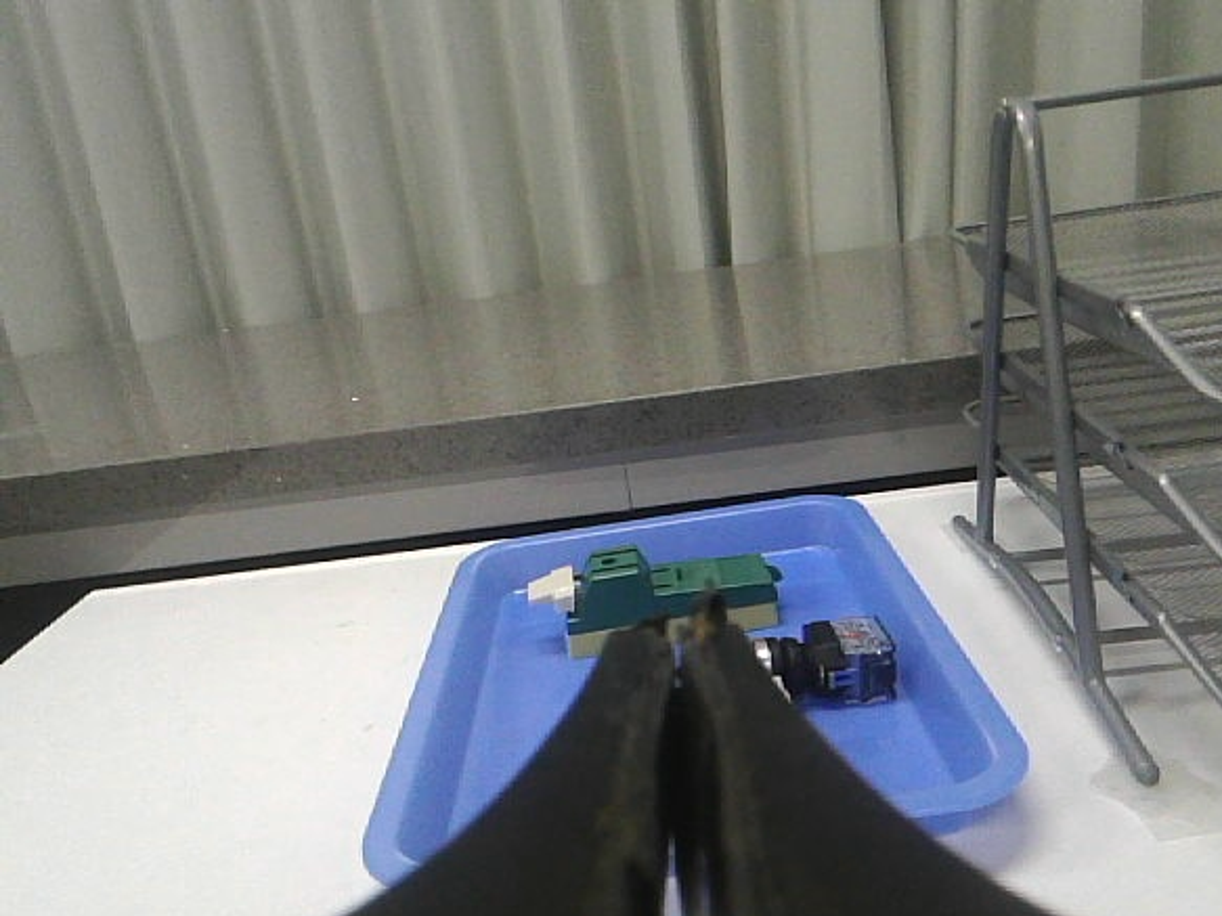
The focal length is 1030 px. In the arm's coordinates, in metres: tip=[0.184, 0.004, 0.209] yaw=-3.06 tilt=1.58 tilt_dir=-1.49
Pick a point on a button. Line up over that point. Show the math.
Button: pixel (843, 657)
Going straight down, the gripper lands: below the image
Error right in the image: about 0.065 m
Error up in the image: about 0.323 m
Image right, in the arm's axes = (cos(yaw), sin(yaw)) = (cos(-3.06), sin(-3.06)) = (-0.997, -0.082)
Image up, in the arm's axes = (-sin(yaw), cos(yaw)) = (0.082, -0.997)
Move = error right * image right + error up * image up = 0.065 * (-0.997, -0.082) + 0.323 * (0.082, -0.997) = (-0.038, -0.327) m
Target = tip + move = (0.184, 0.004) + (-0.038, -0.327) = (0.146, -0.323) m
Distance to move = sqrt((-0.038)^2 + (-0.327)^2) = 0.329 m
Already lined up (within 0.02 m)? 0.329 >= 0.02, so no
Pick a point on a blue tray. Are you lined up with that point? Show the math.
Blue tray: pixel (472, 757)
Going straight down, the gripper lands: below the image
Error right in the image: about -0.114 m
Error up in the image: about 0.315 m
Image right, in the arm's axes = (cos(yaw), sin(yaw)) = (cos(-3.06), sin(-3.06)) = (-0.997, -0.082)
Image up, in the arm's axes = (-sin(yaw), cos(yaw)) = (0.082, -0.997)
Move = error right * image right + error up * image up = -0.114 * (-0.997, -0.082) + 0.315 * (0.082, -0.997) = (0.139, -0.305) m
Target = tip + move = (0.184, 0.004) + (0.139, -0.305) = (0.323, -0.301) m
Distance to move = sqrt(0.139^2 + (-0.305)^2) = 0.335 m
Lined up (within 0.02 m)? 0.335 >= 0.02, so no
